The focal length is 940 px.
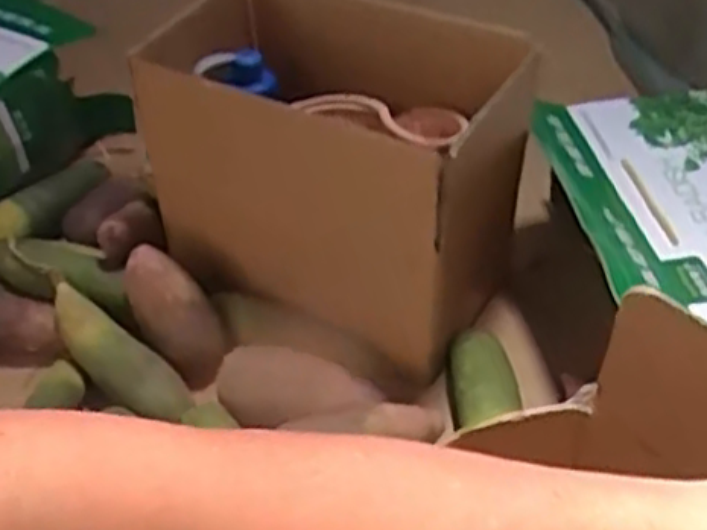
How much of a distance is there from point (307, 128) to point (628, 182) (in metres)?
0.34

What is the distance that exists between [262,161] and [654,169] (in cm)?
40.3

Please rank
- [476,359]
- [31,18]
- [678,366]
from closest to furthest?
[678,366] → [476,359] → [31,18]

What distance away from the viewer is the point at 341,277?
909 mm

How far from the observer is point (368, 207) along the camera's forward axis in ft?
2.83

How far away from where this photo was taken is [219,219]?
951 mm

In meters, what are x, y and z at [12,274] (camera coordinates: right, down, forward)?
(-0.344, 0.009, 0.942)

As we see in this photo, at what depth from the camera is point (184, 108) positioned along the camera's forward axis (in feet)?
2.86

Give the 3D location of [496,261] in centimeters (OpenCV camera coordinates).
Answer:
(15.7, -0.3, 103.2)

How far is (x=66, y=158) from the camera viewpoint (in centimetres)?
119.7

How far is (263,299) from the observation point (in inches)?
38.24

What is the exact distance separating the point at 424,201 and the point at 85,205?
0.44 m

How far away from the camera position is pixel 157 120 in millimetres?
909

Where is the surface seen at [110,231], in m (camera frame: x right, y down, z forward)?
(-0.254, -0.035, 0.976)

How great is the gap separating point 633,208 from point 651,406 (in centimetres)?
49.7

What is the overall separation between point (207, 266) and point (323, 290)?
0.14 meters

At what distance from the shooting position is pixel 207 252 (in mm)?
980

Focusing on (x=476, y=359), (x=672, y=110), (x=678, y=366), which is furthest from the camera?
(x=672, y=110)

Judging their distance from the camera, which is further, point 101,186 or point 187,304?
point 101,186

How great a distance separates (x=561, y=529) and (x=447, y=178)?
1.837 feet

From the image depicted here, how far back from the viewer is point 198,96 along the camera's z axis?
84.8 centimetres

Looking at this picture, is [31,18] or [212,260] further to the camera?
[31,18]

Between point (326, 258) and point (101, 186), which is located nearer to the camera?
point (326, 258)
